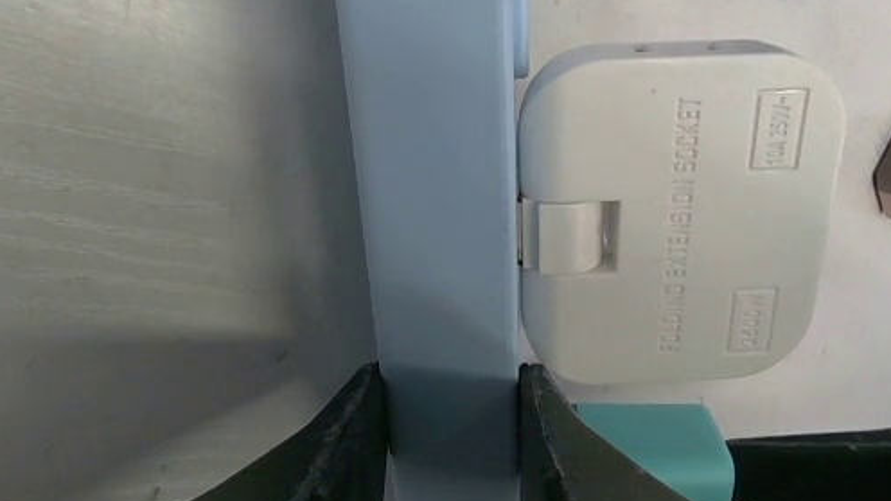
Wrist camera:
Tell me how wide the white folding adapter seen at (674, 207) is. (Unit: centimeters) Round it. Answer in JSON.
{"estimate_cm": 6}
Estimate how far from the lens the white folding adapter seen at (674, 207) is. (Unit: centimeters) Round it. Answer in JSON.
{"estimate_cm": 13}
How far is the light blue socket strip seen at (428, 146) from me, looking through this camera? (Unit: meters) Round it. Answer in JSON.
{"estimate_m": 0.12}
